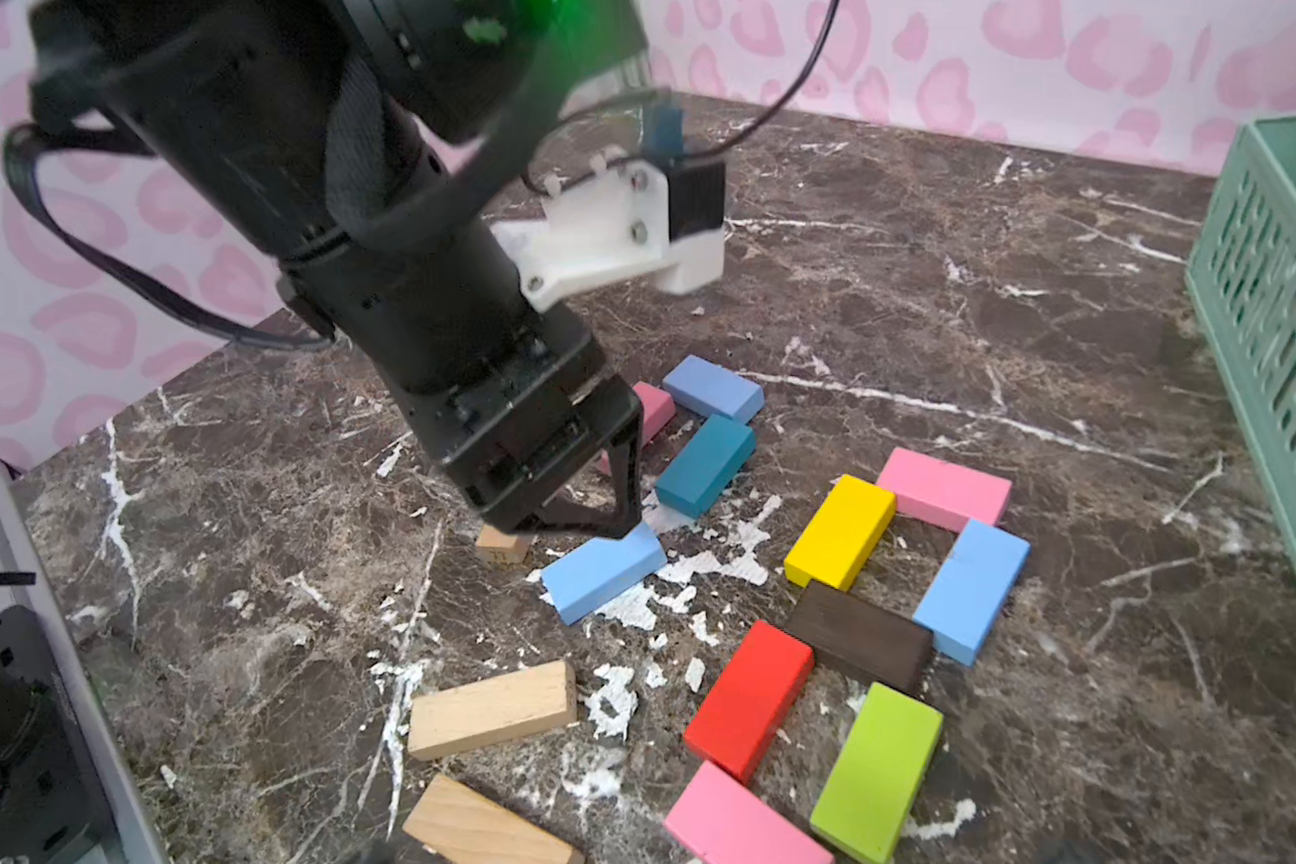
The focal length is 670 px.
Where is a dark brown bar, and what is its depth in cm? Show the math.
Position in the image: (859, 639)
Opposite edges: (792, 609), (924, 667)
Size in the image = sqrt((924 - 792)**2 + (667 - 609)**2) = 144 px
True size ~ 6.1 cm
Depth = focal length * true size / size in the image = 670 * 6.1 / 144 = 28.4 cm
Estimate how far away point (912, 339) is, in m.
0.430
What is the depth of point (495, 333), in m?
0.222
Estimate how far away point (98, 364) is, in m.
0.575
